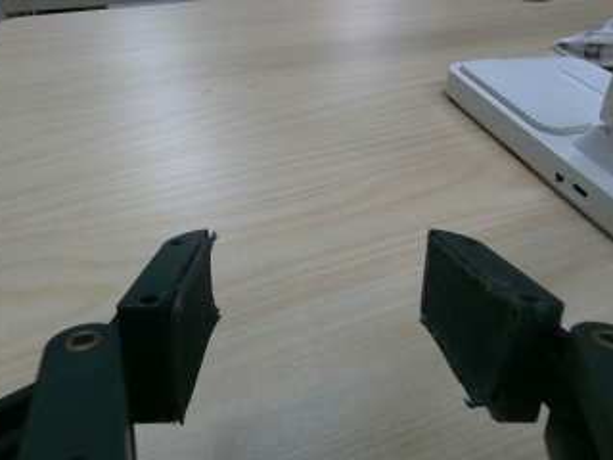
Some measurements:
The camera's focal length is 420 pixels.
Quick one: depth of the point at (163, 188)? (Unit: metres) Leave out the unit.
0.21
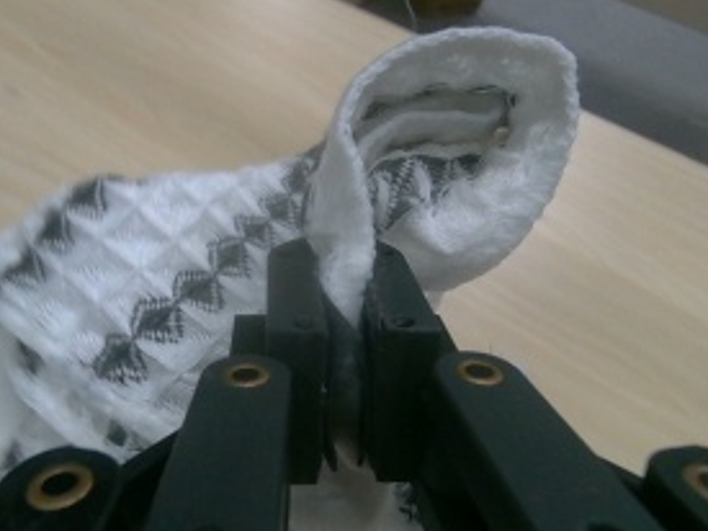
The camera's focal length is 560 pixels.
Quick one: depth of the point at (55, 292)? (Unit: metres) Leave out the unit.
0.11
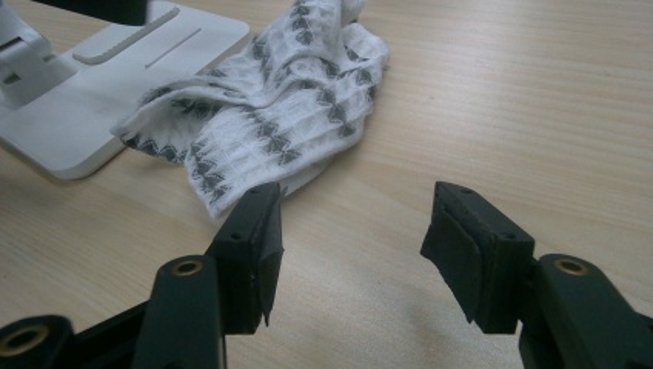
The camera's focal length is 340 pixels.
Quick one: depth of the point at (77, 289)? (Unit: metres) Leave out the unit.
0.15
